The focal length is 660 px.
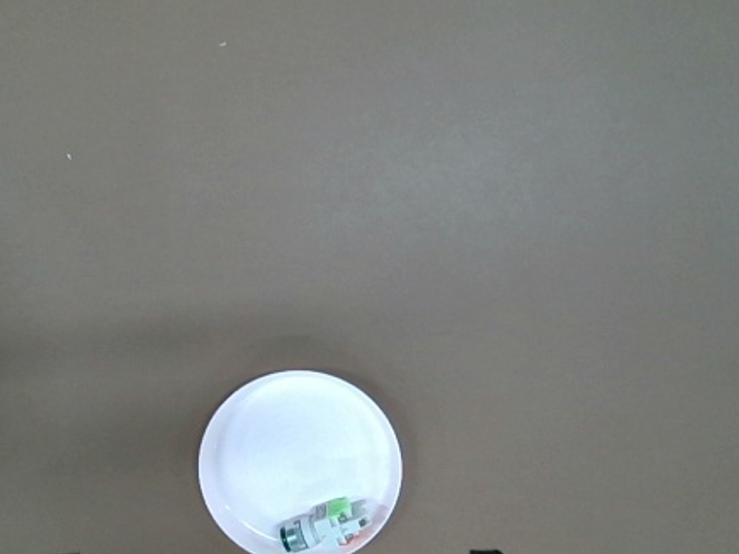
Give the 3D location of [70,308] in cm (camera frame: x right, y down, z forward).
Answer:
(-27.1, 2.8, 57.4)

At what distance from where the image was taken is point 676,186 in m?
0.595

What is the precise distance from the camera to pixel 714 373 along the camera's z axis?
608 mm

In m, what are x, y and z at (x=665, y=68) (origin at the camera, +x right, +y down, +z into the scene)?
(0.248, -0.175, 0.588)

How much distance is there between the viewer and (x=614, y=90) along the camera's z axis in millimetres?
587

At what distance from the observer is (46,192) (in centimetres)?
56.7

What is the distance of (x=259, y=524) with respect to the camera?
0.586 meters

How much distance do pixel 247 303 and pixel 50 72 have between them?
26.2 centimetres

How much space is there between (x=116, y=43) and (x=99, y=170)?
109mm

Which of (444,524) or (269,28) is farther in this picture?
(444,524)

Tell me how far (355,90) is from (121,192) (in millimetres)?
223

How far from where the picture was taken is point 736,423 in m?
0.612

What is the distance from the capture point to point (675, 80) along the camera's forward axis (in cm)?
58.9

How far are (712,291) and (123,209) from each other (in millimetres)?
526

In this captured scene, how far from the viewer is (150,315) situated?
0.579 m

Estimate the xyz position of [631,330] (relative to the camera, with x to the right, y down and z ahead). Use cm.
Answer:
(23.2, 4.9, 60.2)

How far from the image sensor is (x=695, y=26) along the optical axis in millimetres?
587

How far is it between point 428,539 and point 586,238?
0.309m

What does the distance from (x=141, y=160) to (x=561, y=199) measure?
1.205 ft
